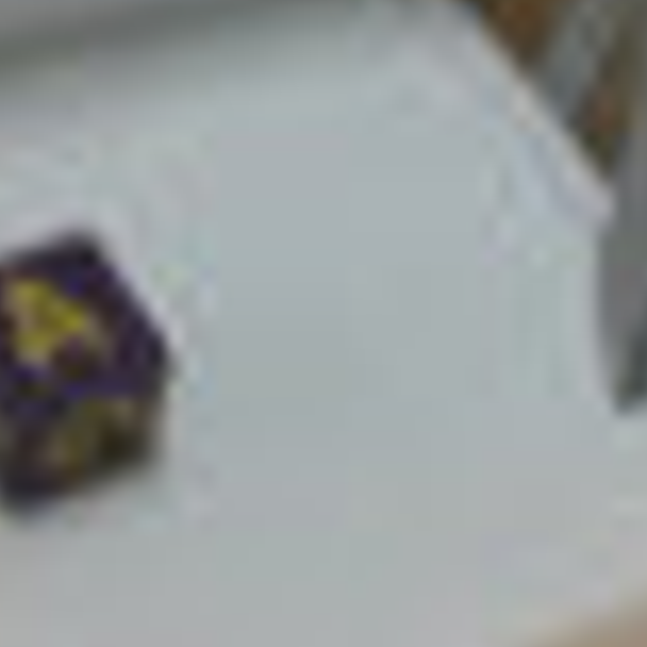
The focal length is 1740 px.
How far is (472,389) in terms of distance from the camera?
1.282ft

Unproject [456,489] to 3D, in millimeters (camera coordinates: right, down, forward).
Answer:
(28, 35, 373)

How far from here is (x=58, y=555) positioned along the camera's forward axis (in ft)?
1.126

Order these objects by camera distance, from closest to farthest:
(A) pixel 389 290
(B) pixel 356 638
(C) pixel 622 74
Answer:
(B) pixel 356 638 → (A) pixel 389 290 → (C) pixel 622 74

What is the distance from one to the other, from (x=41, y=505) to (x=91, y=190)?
86 millimetres

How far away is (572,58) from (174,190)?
21.2 cm

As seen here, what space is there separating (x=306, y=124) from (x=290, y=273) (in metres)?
0.049

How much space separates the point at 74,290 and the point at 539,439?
0.369 feet

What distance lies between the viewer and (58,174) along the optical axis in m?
0.402

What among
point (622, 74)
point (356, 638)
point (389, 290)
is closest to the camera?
point (356, 638)

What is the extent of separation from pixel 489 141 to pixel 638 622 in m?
0.184

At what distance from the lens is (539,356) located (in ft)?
1.314

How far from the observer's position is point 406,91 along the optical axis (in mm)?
444

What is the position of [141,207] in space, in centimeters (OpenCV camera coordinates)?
(-4.2, -2.7, 40.2)

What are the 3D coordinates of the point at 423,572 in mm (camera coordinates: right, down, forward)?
(20, 51, 358)

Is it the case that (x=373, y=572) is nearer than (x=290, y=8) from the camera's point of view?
Yes

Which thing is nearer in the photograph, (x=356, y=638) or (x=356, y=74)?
(x=356, y=638)

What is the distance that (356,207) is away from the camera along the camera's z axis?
1.366 feet

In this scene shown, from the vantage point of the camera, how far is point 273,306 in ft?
1.289

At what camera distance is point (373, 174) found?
42.5cm

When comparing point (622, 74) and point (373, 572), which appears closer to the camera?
point (373, 572)

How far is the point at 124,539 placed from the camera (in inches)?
13.74
